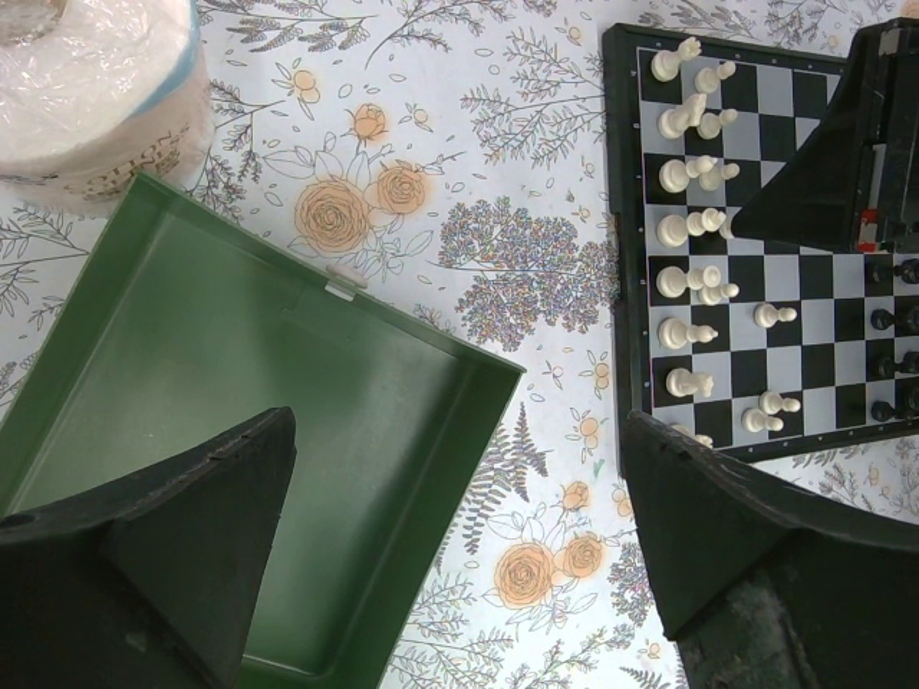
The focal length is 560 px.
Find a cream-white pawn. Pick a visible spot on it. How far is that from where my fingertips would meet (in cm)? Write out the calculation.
Where the fingertips would meet: pixel (454, 422), depth ~ 14.9 cm
Cream-white pawn: pixel (684, 383), depth ~ 34.6 cm
Forward = object depth - fingertip depth = 34.6 - 14.9 = 19.7 cm
Right of the fingertips ~ 14.0 cm
Down from the fingertips ~ 0.2 cm
Straight-line distance = sqrt(forward**2 + right**2 + down**2) = sqrt(19.7**2 + 14.0**2 + 0.2**2) = 24.2 cm
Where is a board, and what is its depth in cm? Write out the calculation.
Position in the image: (814, 358)
Edges: (756, 47), (772, 457)
Size in pixels = sqrt((772 - 756)**2 + (457 - 47)**2) = 410 px
True size ~ 27.8 cm
Distance = focal length * true size / size in pixels = 560 * 27.8 / 410 = 38.0 cm
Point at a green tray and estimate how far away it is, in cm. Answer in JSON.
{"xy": [193, 329], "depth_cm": 27.4}
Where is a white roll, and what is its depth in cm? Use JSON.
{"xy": [104, 78], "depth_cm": 16.7}
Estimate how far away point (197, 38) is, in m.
0.187
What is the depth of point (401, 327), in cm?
29.7
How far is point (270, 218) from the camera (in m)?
0.287
